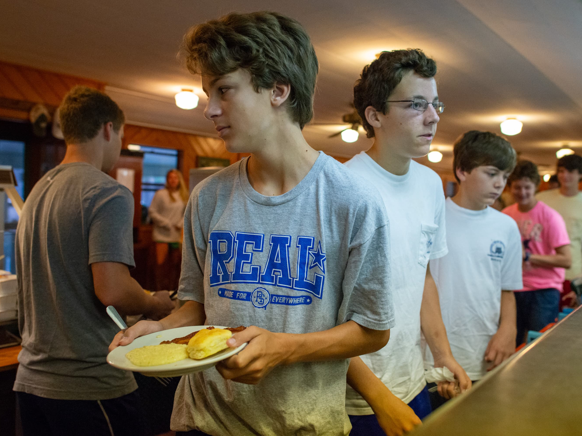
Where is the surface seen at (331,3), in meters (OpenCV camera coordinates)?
(0.34, -1.78, 3.74)

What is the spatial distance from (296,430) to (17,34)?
518 centimetres

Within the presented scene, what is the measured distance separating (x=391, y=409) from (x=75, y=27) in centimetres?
470

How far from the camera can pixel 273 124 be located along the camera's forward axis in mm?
1105

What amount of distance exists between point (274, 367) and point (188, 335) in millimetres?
214

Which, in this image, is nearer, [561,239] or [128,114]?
[561,239]

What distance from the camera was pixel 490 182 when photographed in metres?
2.21

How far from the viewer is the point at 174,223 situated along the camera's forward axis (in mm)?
7896

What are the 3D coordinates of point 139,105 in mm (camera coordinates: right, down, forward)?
(-2512, -1860, 7429)

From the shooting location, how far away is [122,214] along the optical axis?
1807mm

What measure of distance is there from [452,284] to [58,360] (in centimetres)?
173

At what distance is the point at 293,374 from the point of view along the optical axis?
1.07m

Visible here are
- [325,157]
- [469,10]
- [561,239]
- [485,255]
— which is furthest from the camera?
[469,10]

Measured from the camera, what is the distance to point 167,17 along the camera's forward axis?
410cm

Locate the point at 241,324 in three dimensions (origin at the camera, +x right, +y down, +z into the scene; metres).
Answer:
(-0.12, 0.26, 1.08)

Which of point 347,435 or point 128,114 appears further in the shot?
point 128,114

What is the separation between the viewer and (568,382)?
13.8 inches

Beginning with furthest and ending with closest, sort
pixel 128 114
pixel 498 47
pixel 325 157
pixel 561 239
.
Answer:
pixel 128 114, pixel 498 47, pixel 561 239, pixel 325 157

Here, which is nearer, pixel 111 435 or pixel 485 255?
pixel 111 435

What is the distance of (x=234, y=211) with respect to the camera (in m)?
1.14

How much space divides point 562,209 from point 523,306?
157 cm

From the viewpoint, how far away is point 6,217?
260cm

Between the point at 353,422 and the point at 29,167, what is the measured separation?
6334mm
